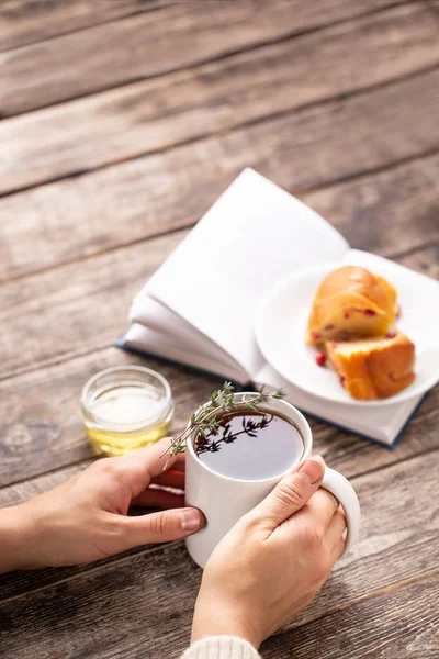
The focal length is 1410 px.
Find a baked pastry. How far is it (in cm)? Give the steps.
Location: (351, 306)
Edge pixels: (308, 323), (395, 290)
Size in the image = sqrt((395 - 308)^2 + (323 - 290)^2) = 93 px
Actual size ≈ 7.2 cm
Distance from the camera = focal length * actual size / size in the image = 1410 * 7.2 / 93 = 109.2 cm
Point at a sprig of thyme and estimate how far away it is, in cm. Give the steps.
Location: (218, 410)
Edge pixels: (164, 454), (281, 389)
Size in the image = sqrt((281 - 164)^2 + (454 - 389)^2) = 134 px
Actual size ≈ 8.8 cm
Distance from the camera = focal length * actual size / size in the image = 1410 * 8.8 / 134 = 92.6 cm
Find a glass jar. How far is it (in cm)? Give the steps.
Location: (126, 409)
Edge pixels: (88, 435), (167, 381)
Size in the image = sqrt((167 - 88)^2 + (435 - 381)^2) = 96 px
Actual size ≈ 7.2 cm
Distance from the camera = focal length * actual size / size in the image = 1410 * 7.2 / 96 = 105.8 cm
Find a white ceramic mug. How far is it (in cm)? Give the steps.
Location: (251, 492)
Edge pixels: (188, 503), (337, 472)
Size in the image = sqrt((337 - 188)^2 + (503 - 472)^2) = 152 px
Actual size ≈ 9.8 cm
Distance from the camera = focal length * actual size / size in the image = 1410 * 9.8 / 152 = 90.9 cm
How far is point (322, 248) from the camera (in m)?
1.201
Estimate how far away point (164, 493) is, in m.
0.991
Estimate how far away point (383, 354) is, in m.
1.056
